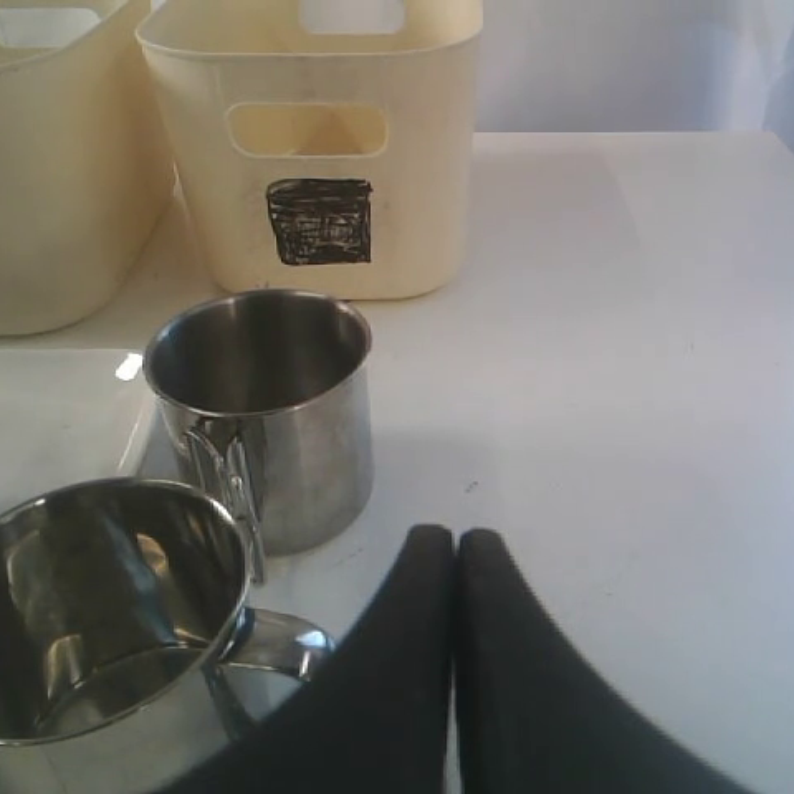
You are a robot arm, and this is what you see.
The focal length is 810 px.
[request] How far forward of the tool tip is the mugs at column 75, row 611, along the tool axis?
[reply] 0.142 m
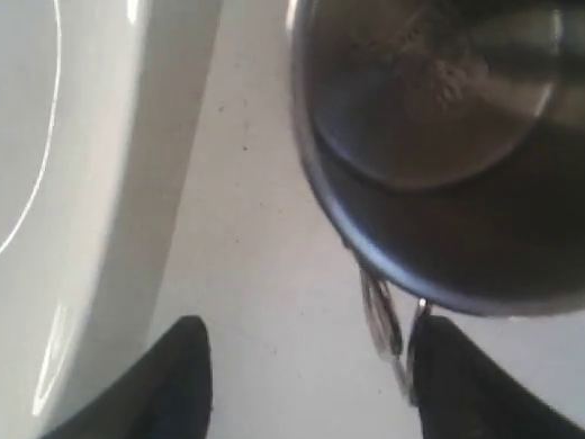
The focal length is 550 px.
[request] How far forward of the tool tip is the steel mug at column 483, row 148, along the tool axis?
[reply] 0.051 m
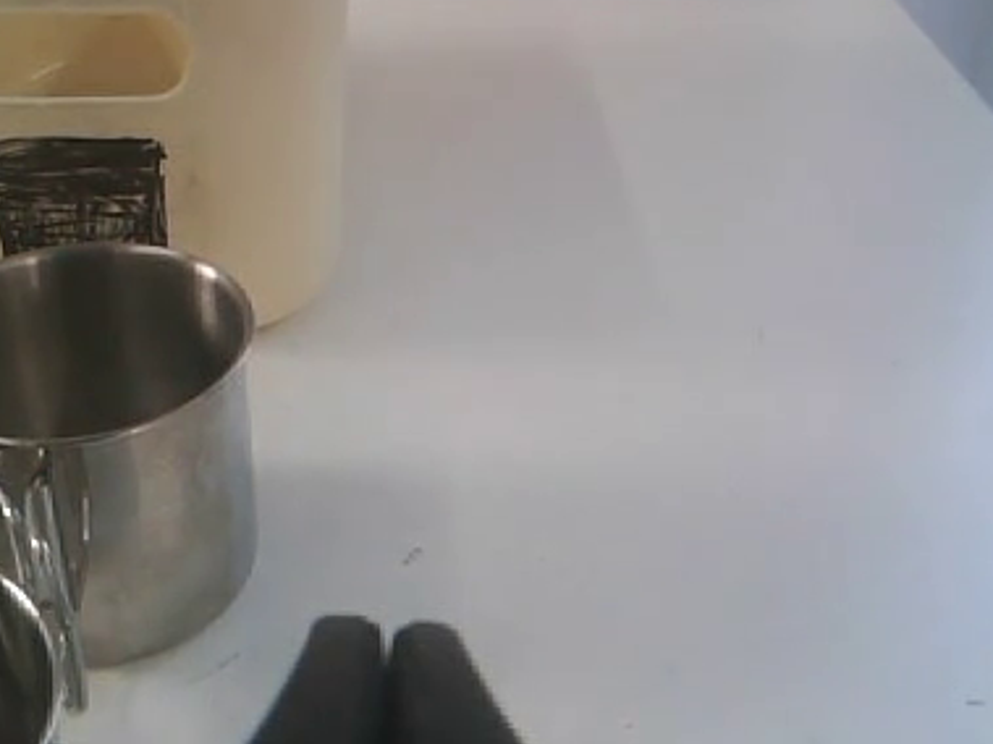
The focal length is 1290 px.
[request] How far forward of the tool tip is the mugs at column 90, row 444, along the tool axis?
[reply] 0.178 m
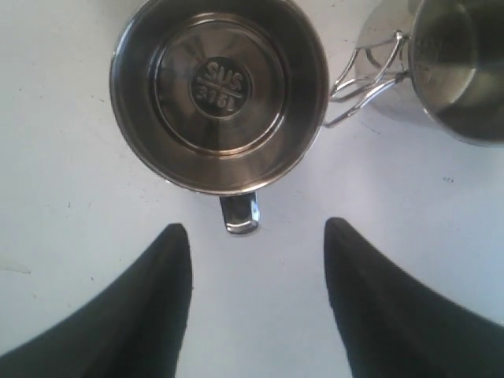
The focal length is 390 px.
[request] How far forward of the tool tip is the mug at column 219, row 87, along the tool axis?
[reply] 0.118 m
